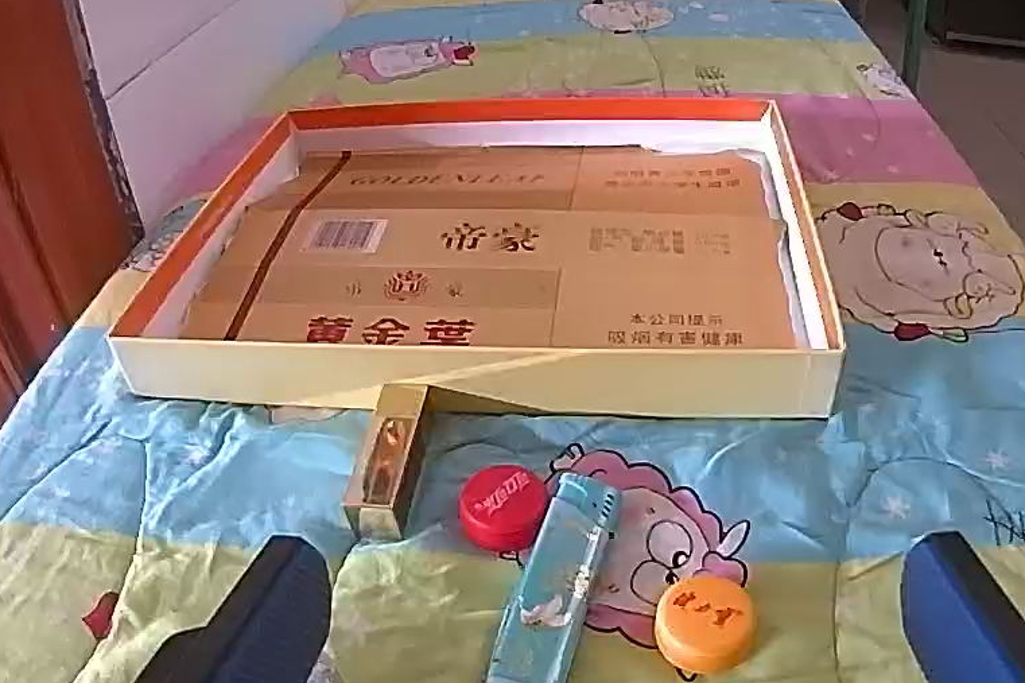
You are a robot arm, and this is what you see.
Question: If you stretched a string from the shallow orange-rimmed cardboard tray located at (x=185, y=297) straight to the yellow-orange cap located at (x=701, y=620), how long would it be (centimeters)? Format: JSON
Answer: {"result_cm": 28.8}

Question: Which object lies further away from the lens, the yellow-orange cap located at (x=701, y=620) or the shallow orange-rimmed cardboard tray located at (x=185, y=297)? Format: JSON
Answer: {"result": "shallow orange-rimmed cardboard tray"}

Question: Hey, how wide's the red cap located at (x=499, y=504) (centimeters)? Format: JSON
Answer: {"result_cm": 2.9}

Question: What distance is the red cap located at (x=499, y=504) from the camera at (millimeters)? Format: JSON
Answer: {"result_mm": 266}

